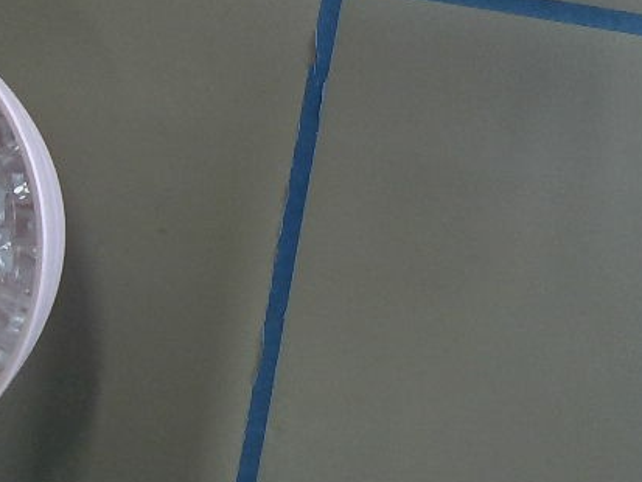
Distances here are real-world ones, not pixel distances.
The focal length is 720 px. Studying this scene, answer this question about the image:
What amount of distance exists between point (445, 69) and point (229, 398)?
0.196 meters

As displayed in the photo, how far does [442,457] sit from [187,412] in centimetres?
12.9

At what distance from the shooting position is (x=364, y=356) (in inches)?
14.22

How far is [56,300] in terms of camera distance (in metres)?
0.362

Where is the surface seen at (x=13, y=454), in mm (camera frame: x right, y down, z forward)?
(-156, 108, 369)

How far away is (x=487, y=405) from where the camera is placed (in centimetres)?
36.2

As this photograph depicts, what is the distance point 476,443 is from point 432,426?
23mm

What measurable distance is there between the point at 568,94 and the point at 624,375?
0.141 meters

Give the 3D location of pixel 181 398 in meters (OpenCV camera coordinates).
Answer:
(-0.070, 0.079, 0.365)

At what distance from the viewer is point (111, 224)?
0.359 m

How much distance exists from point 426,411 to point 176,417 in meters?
0.125

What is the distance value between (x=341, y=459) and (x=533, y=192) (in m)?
0.164

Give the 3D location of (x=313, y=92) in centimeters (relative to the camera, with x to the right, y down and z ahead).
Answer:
(-0.4, -7.3, 35.1)

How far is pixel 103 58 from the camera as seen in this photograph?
13.86 inches

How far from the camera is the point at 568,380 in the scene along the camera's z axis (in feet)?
1.180

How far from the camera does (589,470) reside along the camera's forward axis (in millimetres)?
363

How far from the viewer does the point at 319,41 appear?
0.349 m

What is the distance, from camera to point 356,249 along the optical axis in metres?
0.357
